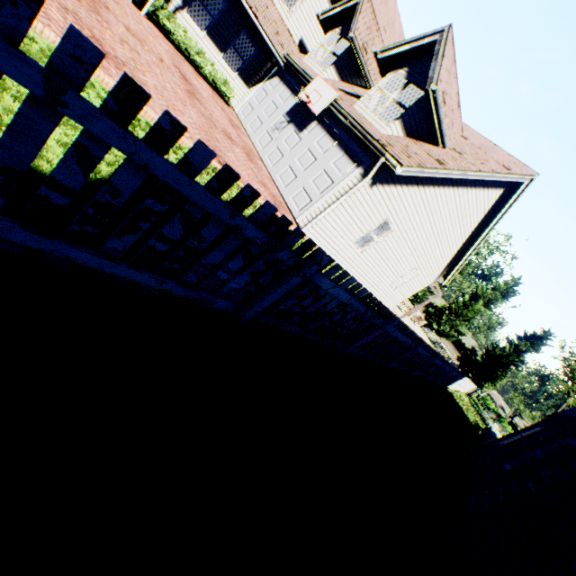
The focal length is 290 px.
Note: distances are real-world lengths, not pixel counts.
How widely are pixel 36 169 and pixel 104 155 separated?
1.31 metres

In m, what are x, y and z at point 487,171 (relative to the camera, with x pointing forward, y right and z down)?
(9.66, 6.69, -3.91)

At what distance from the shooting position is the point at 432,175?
9.01 m

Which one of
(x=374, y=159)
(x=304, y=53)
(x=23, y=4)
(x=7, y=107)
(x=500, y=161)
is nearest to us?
(x=23, y=4)

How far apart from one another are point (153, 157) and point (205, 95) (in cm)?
1199

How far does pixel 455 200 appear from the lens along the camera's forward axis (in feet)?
36.6

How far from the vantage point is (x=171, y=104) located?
22.1ft

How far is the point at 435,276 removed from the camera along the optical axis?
637 inches

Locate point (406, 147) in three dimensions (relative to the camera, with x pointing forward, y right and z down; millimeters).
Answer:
(9180, 3772, -4489)

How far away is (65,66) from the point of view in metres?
1.16

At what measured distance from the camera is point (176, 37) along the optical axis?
11.7m

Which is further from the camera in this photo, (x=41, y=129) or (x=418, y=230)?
(x=418, y=230)

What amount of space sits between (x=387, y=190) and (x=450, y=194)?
316 centimetres

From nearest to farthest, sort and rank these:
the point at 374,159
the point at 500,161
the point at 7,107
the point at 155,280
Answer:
the point at 155,280 < the point at 7,107 < the point at 374,159 < the point at 500,161

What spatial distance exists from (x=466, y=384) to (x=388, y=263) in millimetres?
16980

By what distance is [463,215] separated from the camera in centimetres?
1223

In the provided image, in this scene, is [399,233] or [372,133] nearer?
[372,133]

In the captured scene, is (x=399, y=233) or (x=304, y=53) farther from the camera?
(x=304, y=53)

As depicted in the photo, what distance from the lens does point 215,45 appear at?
508 inches

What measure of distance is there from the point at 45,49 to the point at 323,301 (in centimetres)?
459

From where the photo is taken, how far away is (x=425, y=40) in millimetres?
8969

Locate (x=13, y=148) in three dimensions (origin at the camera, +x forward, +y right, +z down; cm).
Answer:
(130, -124, -63)

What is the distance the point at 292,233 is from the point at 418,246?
39.8 ft
